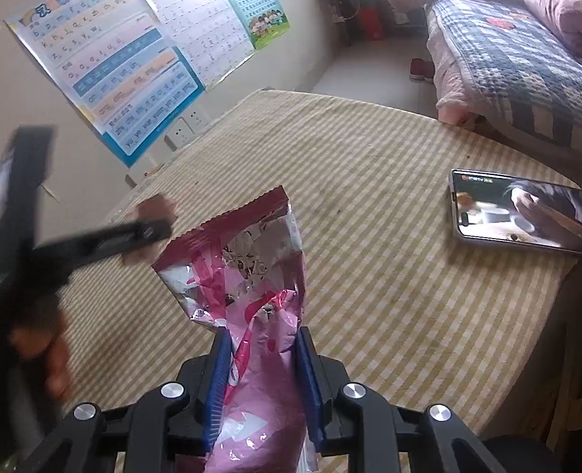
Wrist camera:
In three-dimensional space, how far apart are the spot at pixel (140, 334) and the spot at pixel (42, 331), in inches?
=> About 5 inches.
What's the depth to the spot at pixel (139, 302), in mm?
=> 270 millimetres or so.
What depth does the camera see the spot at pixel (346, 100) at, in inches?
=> Roughly 15 inches.
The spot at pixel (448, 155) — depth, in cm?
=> Maybe 25 centimetres.
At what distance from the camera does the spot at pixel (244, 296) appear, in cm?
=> I'd say 12 centimetres.
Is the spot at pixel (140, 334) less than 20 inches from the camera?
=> yes
